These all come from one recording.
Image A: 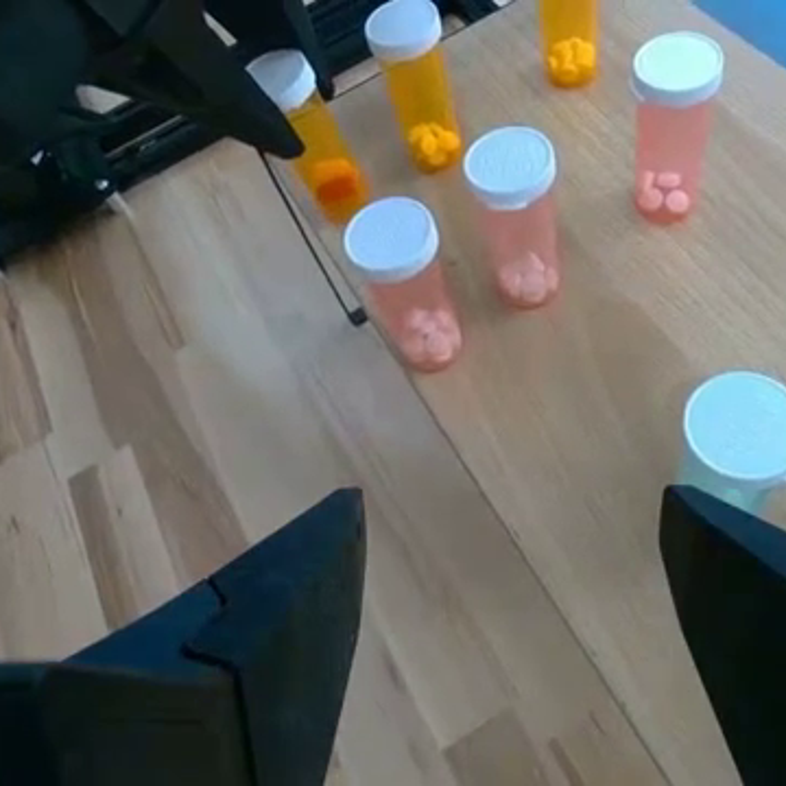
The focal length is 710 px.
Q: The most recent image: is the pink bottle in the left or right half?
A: right
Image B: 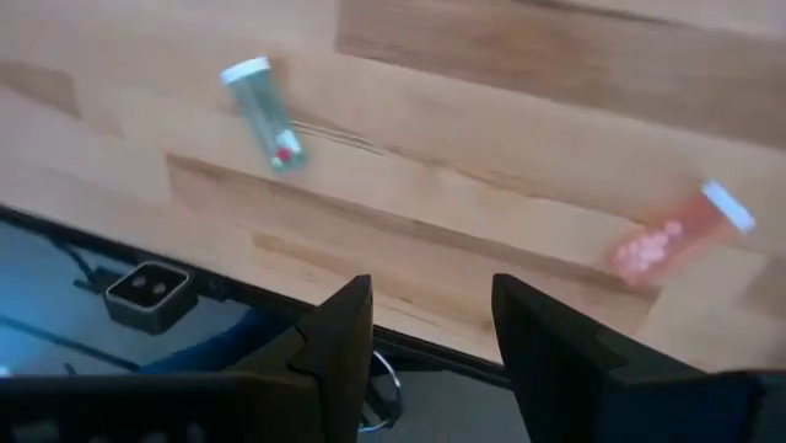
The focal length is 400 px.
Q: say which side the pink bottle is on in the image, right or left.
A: right
